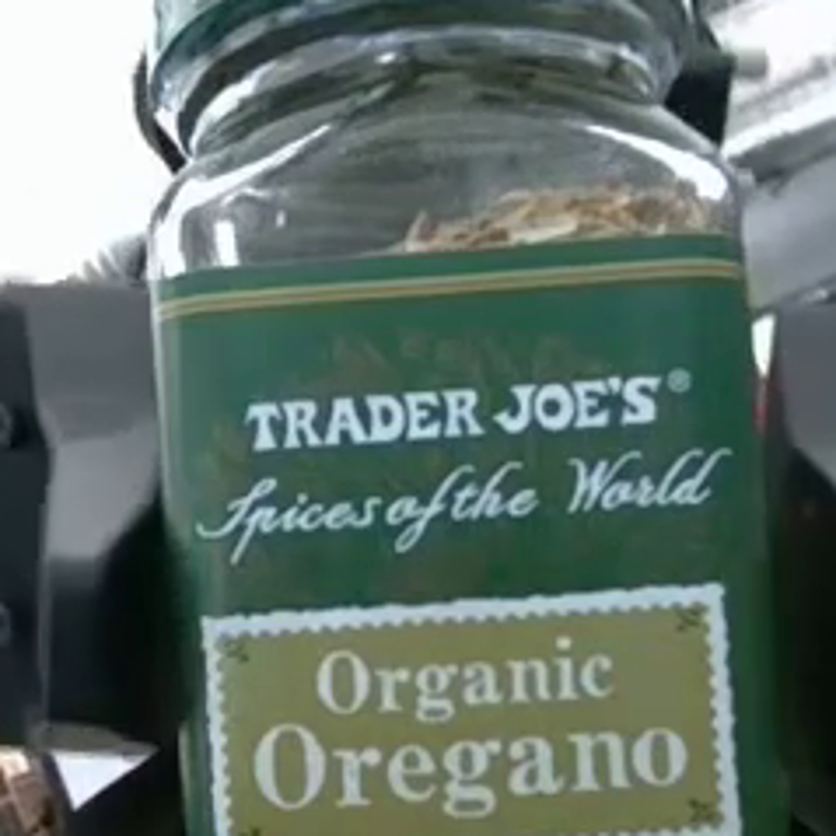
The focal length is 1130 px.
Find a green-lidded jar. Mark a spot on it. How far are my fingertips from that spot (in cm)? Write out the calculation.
Where the fingertips would meet: pixel (462, 773), depth ≈ 10.9 cm
Green-lidded jar: pixel (491, 806), depth ≈ 7.2 cm
Ahead = object depth - fingertip depth = 7.2 - 10.9 = -3.7 cm
Right of the fingertips ≈ -0.2 cm
Down from the fingertips ≈ -0.4 cm
Straight-line distance = √(ahead² + right² + down²) = √((-3.7)² + (-0.2)² + (-0.4)²) = 3.7 cm
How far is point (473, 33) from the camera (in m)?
0.078
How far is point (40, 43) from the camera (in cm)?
338.2
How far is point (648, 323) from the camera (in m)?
0.073
